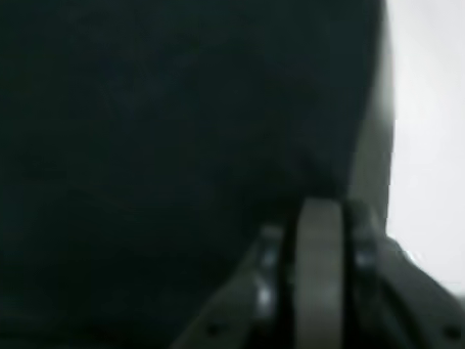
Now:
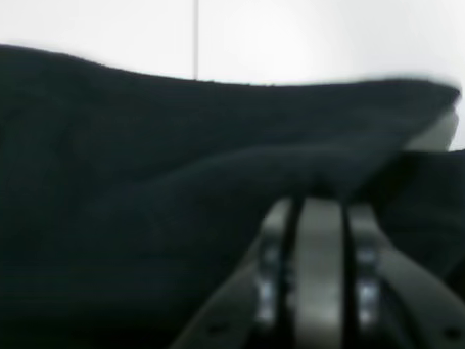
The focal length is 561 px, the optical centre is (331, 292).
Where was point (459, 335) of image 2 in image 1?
on the gripper
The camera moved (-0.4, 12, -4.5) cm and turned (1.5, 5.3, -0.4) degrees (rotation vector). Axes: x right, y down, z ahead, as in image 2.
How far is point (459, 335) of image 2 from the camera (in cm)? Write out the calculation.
Same point in image 1: it moves with the camera, so can't triangulate
Depth ~ 8.6 cm
